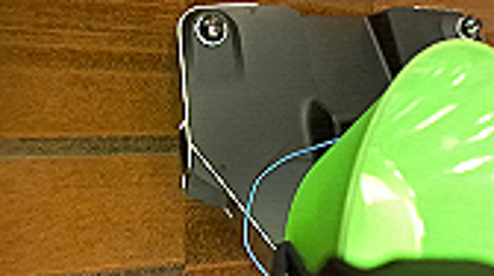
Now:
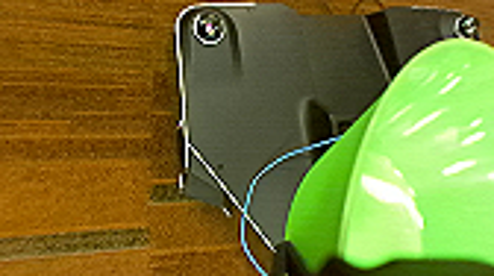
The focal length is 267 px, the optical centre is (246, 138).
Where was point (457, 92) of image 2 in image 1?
moved
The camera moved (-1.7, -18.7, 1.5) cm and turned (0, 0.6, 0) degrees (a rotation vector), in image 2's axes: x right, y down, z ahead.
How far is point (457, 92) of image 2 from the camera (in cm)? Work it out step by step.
Match in image 1: it moved, so can't triangulate
Depth by eye ≈ 16.0 cm
